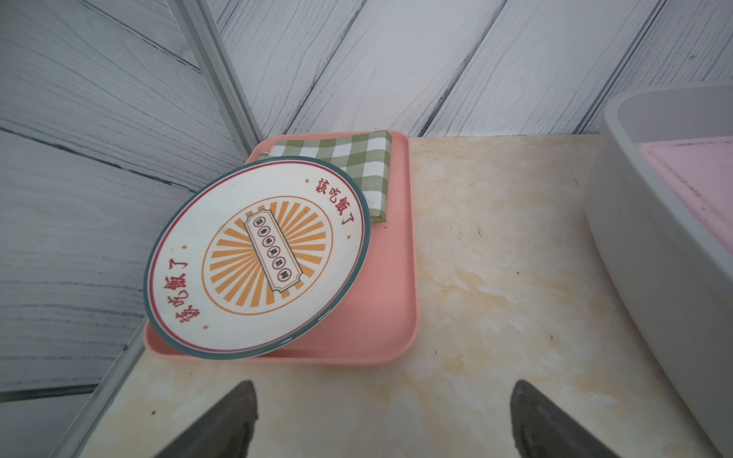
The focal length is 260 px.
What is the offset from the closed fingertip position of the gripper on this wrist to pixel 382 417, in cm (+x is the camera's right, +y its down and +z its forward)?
(0.5, 5.7, 7.1)

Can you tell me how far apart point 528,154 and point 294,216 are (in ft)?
0.99

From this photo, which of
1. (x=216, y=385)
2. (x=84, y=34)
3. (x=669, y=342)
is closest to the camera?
(x=669, y=342)

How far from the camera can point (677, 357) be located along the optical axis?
0.476 feet

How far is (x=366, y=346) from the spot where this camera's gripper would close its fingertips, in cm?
10.0

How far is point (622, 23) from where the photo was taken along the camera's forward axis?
290 mm

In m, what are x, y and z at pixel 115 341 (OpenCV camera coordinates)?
(-0.258, 0.093, 0.254)

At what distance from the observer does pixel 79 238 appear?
228 mm

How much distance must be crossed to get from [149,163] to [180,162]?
0.04m

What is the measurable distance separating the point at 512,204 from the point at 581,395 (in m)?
0.17

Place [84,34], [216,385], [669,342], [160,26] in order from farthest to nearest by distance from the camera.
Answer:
[160,26] → [84,34] → [216,385] → [669,342]

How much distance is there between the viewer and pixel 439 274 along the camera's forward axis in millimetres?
229

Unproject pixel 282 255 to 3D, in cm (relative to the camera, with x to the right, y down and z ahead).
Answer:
(-8.5, 1.4, 23.8)

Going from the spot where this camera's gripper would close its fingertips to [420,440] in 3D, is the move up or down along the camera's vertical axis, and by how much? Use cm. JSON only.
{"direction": "down", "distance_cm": 6.4}

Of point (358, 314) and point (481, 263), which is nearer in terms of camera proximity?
point (358, 314)

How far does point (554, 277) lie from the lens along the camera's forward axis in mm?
220

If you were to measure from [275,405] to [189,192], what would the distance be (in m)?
0.28

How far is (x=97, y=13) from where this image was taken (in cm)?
24.0

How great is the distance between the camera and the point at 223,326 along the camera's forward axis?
0.661ft

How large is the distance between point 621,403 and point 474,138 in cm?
31.2

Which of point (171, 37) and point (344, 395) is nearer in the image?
point (344, 395)

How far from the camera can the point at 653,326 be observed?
0.16m

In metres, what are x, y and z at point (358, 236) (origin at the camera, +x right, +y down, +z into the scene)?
(-0.013, -0.003, 0.226)

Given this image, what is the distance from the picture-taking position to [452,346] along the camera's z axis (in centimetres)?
19.1

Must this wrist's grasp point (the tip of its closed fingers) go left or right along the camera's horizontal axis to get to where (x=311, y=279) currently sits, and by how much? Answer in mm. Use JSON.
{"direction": "left", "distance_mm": 54}

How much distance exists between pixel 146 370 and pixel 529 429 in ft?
0.83

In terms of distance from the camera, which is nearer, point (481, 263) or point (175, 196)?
point (481, 263)
